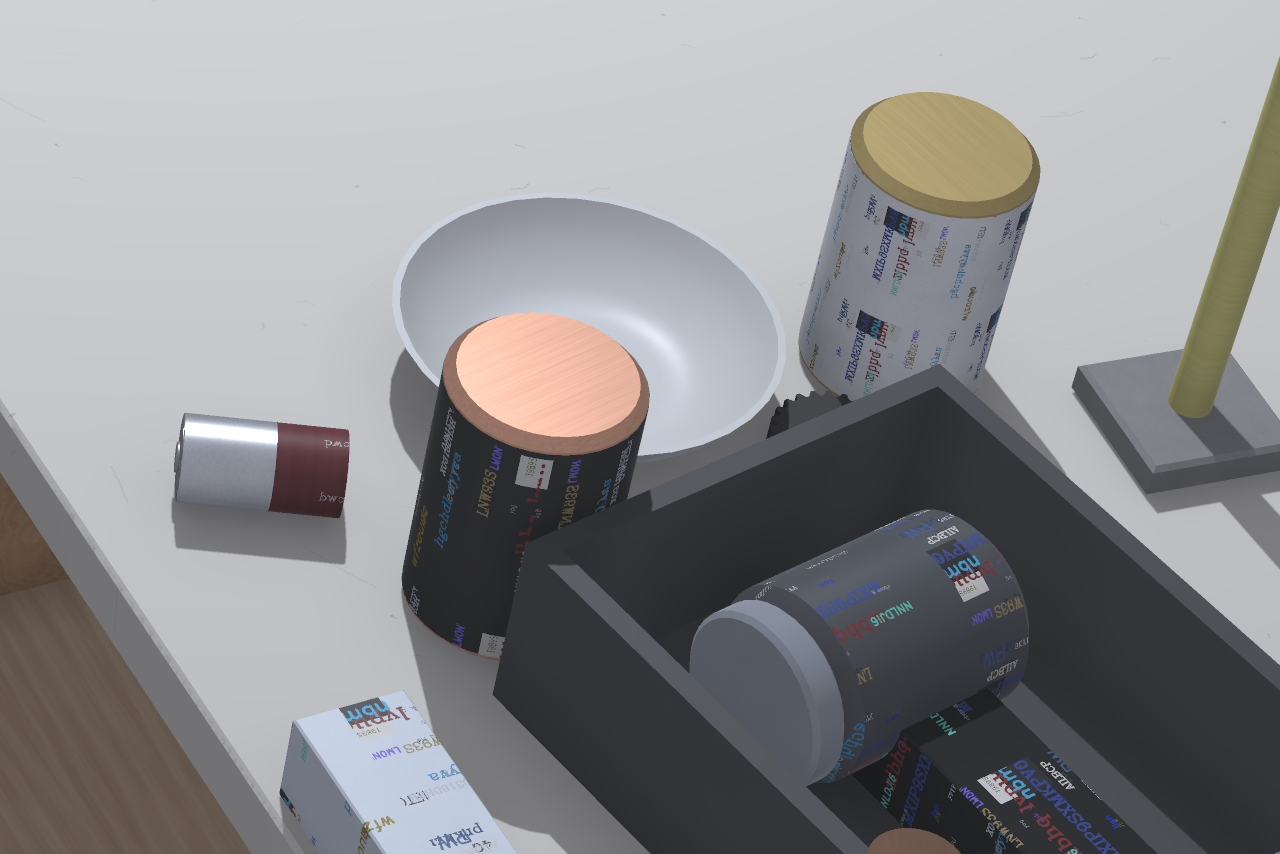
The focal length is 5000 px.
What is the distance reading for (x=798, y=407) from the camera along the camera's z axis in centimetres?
192.7

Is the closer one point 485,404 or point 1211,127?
point 485,404

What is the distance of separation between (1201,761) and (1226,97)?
435mm

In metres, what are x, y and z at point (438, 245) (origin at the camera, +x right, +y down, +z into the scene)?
(-0.078, -0.070, 1.935)

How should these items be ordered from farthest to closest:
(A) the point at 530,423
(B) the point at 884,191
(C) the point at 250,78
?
(C) the point at 250,78 > (B) the point at 884,191 > (A) the point at 530,423

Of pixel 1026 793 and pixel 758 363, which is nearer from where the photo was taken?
pixel 1026 793

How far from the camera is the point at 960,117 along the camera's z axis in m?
1.918

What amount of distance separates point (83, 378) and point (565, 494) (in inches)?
9.03

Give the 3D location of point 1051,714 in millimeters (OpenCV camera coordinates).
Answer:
(151, 105, 1835)

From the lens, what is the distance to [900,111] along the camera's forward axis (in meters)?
1.914

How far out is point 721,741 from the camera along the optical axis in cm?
169.4

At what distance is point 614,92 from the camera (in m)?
2.074

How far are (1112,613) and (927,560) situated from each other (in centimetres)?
8.4

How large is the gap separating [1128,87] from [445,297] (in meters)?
0.365

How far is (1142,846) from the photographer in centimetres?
173.7

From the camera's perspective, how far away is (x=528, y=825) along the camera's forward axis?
1749 millimetres

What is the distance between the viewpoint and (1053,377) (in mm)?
1985

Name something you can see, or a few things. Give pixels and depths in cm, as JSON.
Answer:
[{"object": "jar", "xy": [866, 643], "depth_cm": 174.3}]
